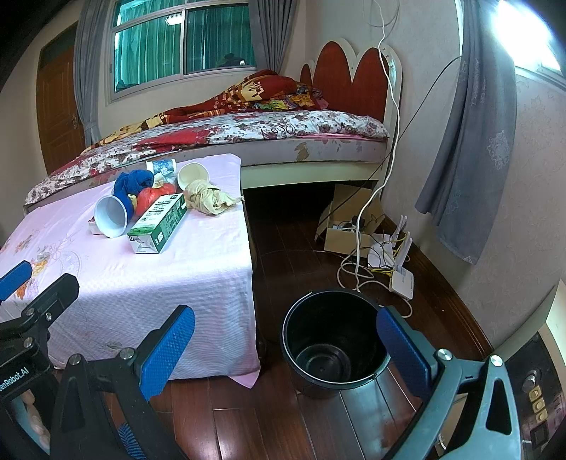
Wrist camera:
I want to know how far the wood floor near column 283, row 248 is from the camera. [m]

about 0.988 m

Depth of pixel column 214, row 303 from the viewer (m)?

about 0.305 m

depth from camera for pixel column 338, row 349
[m]

about 0.587 m

Is pixel column 404, row 142 nearer to the camera than pixel column 270, row 363, or the other way round?

pixel column 270, row 363

Could you work out the distance between the wood floor near column 283, row 248 and pixel column 404, row 142 (m)?

about 0.766 m

